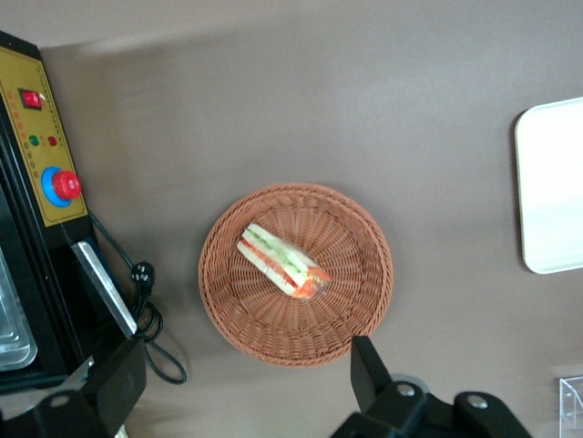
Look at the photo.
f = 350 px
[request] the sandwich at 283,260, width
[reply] 2.1 inches
